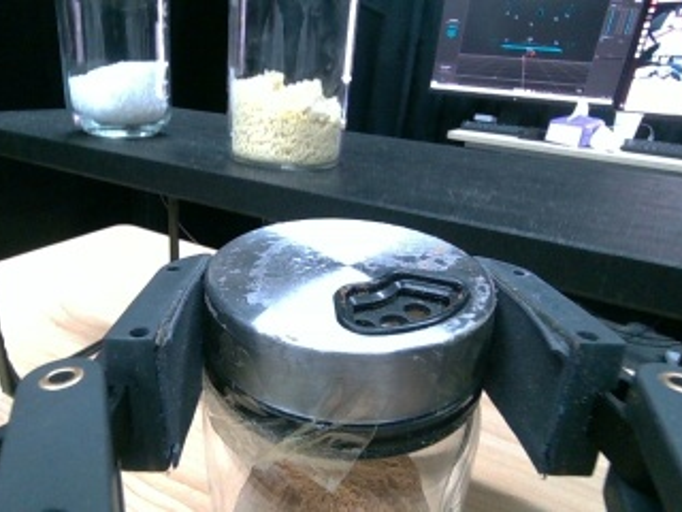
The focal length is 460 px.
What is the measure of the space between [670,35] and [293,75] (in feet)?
5.660

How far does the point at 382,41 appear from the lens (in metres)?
2.009

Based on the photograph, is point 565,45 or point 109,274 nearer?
point 109,274

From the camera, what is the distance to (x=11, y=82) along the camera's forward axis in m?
1.091

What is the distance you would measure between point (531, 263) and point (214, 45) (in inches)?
59.01

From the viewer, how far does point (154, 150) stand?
0.232m

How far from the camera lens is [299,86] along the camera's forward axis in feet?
0.655

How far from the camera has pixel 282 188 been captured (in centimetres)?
18.5

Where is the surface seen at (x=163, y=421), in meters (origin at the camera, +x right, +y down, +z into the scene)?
(-0.026, 0.024, 0.065)

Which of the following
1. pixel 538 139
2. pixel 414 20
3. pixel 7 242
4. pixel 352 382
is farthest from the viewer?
pixel 414 20

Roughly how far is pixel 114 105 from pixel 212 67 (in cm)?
133.6

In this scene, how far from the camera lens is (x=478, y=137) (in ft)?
4.711

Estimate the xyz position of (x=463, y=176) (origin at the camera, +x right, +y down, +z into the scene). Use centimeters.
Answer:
(6.1, -4.0, 23.8)

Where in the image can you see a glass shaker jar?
[350,385]

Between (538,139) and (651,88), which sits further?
(651,88)

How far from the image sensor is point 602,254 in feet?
0.483

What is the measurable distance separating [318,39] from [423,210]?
8.8cm

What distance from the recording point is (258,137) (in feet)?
0.684
